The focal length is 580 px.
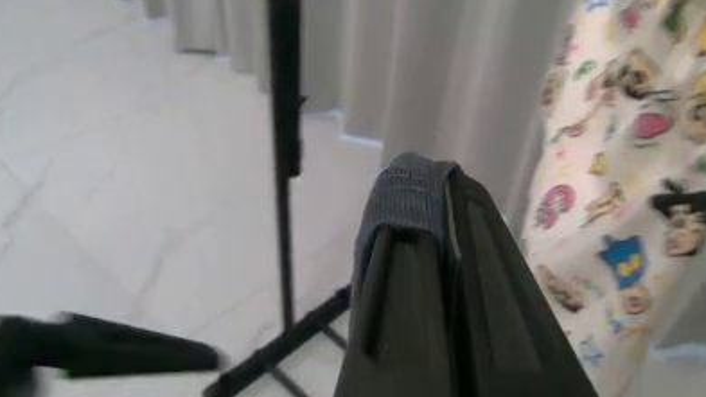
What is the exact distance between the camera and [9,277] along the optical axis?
128.5cm

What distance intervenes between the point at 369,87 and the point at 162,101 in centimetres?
66.0

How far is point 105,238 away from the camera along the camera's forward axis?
138.9 cm

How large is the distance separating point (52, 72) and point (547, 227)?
1.829 meters

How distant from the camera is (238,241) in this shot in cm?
140.0

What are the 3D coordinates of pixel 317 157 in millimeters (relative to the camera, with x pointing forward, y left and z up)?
(1657, 103, 118)

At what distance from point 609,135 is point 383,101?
1.177 metres

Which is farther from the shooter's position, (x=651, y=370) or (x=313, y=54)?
(x=313, y=54)

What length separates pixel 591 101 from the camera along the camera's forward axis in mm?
517

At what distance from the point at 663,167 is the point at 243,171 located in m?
1.345

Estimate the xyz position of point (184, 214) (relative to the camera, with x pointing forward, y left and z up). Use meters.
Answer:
(1.460, 0.418, -0.039)

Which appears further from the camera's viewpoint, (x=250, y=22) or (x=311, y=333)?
(x=250, y=22)

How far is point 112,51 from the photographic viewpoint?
6.584 ft

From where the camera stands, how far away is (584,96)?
1.746 feet

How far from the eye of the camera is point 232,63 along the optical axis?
1944 millimetres

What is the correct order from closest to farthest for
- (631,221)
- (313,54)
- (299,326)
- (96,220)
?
1. (631,221)
2. (299,326)
3. (96,220)
4. (313,54)

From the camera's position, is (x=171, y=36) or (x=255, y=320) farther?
(x=171, y=36)

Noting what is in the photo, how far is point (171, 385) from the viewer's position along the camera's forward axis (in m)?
1.120

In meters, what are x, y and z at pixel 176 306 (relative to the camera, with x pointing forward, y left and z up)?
(1.252, 0.375, -0.229)

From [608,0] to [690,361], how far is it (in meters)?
0.990

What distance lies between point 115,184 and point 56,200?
14.2cm

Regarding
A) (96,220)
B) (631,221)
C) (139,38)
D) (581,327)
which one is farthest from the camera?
(139,38)

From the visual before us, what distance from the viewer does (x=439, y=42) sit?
1370mm
